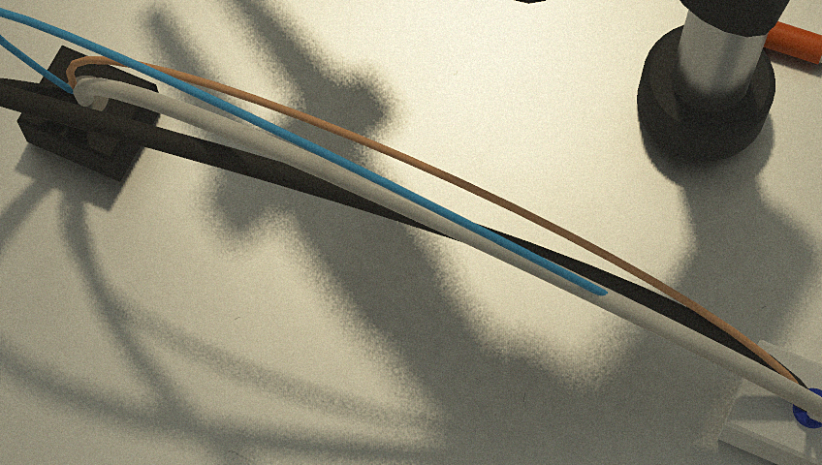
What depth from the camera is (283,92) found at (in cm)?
103.8

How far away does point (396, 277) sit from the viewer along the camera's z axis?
0.995m

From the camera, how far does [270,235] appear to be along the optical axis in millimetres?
1005

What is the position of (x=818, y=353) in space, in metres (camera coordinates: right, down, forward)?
(0.221, 0.065, 0.977)

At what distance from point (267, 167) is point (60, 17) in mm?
256

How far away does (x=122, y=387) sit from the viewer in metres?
0.973

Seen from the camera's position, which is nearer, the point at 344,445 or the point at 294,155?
the point at 294,155

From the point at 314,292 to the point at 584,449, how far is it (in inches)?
6.74

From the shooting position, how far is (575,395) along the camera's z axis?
0.969m

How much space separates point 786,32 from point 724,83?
0.093 m

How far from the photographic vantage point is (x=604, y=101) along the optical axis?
1034 mm

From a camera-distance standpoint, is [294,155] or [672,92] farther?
[672,92]

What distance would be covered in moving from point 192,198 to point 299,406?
13.7cm

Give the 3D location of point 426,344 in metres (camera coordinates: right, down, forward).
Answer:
(0.008, 0.061, 0.981)

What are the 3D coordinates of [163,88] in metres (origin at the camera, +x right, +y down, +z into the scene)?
(-0.143, -0.083, 1.040)

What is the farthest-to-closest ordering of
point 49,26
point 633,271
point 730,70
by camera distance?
point 730,70
point 633,271
point 49,26

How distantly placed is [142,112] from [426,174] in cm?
16.3

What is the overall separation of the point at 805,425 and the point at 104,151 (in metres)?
0.404

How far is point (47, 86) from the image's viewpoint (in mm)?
975

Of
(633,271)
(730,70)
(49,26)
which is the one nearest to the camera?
(49,26)

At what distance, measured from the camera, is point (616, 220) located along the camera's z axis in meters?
1.007

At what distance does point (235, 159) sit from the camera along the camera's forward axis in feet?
2.831
